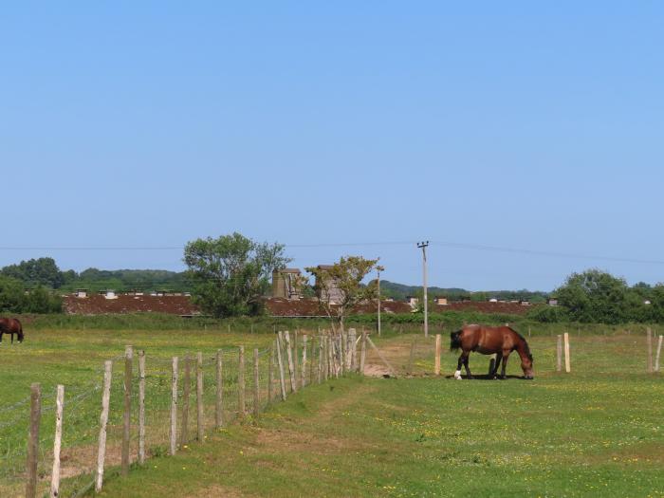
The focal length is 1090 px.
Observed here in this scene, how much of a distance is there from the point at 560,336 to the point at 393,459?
98.8 feet

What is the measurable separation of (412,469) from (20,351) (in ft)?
144

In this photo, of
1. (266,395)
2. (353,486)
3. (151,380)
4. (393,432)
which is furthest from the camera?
(151,380)

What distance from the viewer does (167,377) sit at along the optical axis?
39344mm

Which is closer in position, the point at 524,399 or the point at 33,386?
the point at 33,386

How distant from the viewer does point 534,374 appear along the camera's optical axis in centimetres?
4966

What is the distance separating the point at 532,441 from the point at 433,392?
1427 centimetres

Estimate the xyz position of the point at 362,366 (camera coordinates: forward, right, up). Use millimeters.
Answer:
(47750, 1346, -5137)

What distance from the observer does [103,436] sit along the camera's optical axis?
15656mm

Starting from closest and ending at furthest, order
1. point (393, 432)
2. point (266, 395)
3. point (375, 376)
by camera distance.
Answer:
point (393, 432), point (266, 395), point (375, 376)

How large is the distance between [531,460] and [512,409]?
37.4 feet

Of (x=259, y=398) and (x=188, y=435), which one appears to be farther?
(x=259, y=398)

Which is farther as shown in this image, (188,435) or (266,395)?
(266,395)

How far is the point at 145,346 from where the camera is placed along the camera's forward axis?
70375 millimetres

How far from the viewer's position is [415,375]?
4878cm

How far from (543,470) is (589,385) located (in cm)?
2239

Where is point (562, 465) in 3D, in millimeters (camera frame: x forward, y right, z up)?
(21156, 4451, -4185)

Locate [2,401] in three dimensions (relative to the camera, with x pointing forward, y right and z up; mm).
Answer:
(28891, -8711, -4036)

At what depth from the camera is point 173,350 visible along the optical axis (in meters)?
66.1

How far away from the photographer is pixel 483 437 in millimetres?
25906

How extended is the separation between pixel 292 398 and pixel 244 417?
6.22m

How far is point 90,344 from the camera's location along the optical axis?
7169 cm

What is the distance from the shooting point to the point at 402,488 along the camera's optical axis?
1858 cm
